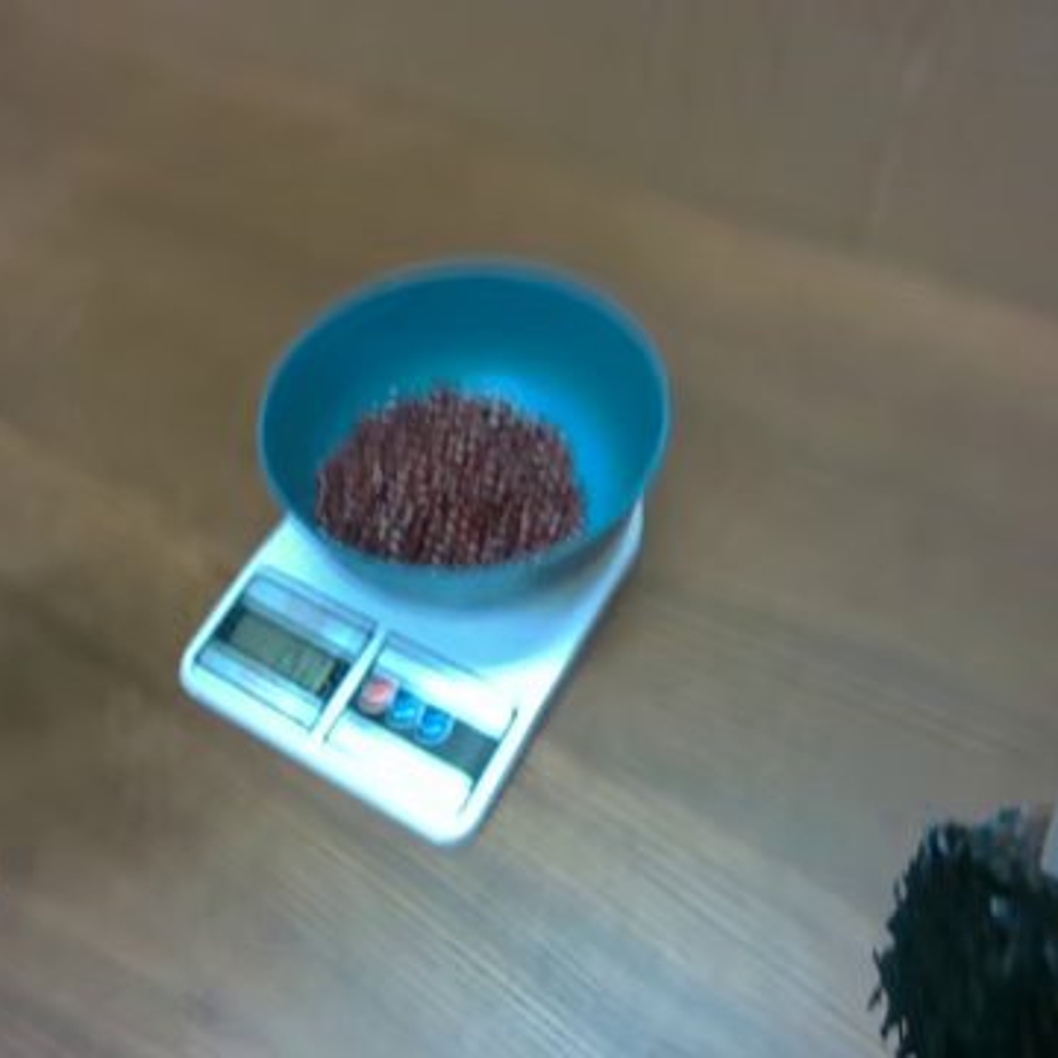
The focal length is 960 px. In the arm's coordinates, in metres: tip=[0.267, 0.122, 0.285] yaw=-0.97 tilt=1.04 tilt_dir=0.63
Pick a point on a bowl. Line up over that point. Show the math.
Bowl: pixel (618, 368)
Spot straight below the gripper: below the image
Gap right in the image ≈ 0.061 m
Gap up in the image ≈ 0.270 m
Image right, in the arm's axes = (cos(yaw), sin(yaw)) = (cos(-0.97), sin(-0.97)) = (0.565, -0.825)
Image up, in the arm's axes = (-sin(yaw), cos(yaw)) = (0.825, 0.565)
Move = gap right · image right + gap up · image up = 0.061 · (0.565, -0.825) + 0.270 · (0.825, 0.565) = (0.257, 0.102) m
Goal = tip + move = (0.267, 0.122) + (0.257, 0.102) = (0.524, 0.224) m
Distance to move = √(0.257² + 0.102²) = 0.277 m
Already lined up (within 0.02 m)? 0.277 ≥ 0.02, so no
